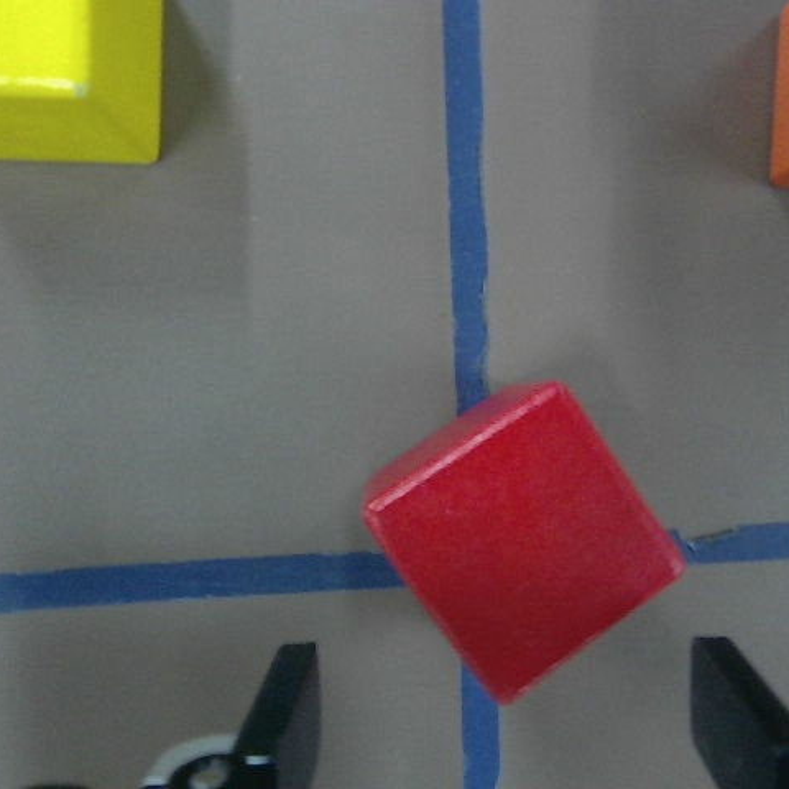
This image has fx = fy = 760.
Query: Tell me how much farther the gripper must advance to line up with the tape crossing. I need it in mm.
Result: 41 millimeters.
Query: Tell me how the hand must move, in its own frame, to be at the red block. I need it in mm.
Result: Right: 4 millimeters, up: 30 millimeters, back: 4 millimeters.
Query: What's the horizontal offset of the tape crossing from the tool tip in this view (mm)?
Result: Left: 34 millimeters.
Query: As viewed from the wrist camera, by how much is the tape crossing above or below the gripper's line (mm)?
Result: Up: 7 millimeters.
